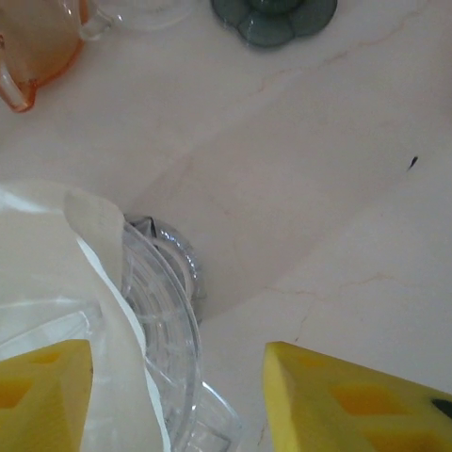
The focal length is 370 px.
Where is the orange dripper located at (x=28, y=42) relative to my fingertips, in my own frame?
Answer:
3.9 inches left, 2.8 inches up and 8.0 inches forward to get there.
